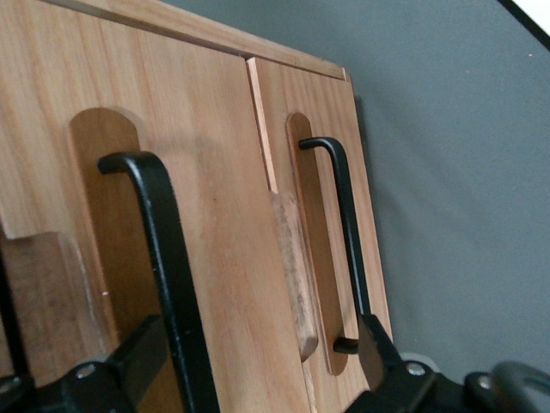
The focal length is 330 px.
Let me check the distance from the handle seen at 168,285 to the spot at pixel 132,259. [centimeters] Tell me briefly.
Around 3.2 cm, point to point.
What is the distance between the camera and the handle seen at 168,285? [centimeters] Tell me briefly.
Depth: 11.4 cm.
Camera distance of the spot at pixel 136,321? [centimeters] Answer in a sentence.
The depth is 13.4 cm.
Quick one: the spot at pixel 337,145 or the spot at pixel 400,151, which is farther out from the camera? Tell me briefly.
Looks like the spot at pixel 400,151.
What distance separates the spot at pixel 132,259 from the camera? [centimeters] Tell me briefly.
13.6 cm, roughly.
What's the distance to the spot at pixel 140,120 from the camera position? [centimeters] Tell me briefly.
Roughly 15.4 cm.
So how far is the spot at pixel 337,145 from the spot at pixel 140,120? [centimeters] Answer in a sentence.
That's roughly 12.8 cm.
